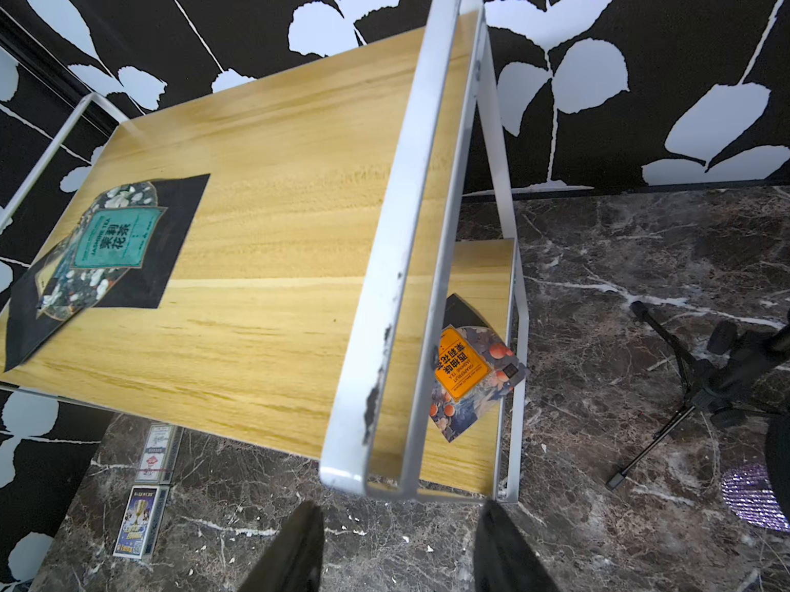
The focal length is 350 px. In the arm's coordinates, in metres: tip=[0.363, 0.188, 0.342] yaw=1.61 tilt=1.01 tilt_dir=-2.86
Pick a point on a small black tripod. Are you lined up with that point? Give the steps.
Small black tripod: pixel (711, 388)
Where the gripper would land if it went straight down: (395, 513)
Offset right in the image ≈ 0.183 m
Offset up in the image ≈ 0.088 m
Image right, in the arm's axes = (cos(yaw), sin(yaw)) = (cos(1.61), sin(1.61)) = (-0.039, 0.999)
Image up, in the arm's axes = (-sin(yaw), cos(yaw)) = (-0.999, -0.039)
Move = offset right × image right + offset up × image up = 0.183 × (-0.039, 0.999) + 0.088 × (-0.999, -0.039) = (-0.095, 0.179) m
New position = tip + move = (0.363, 0.188) + (-0.095, 0.179) = (0.268, 0.367) m
Length of the move = √((-0.095)² + 0.179²) = 0.203 m
Lined up (within 0.02 m)? 0.203 ≥ 0.02, so no
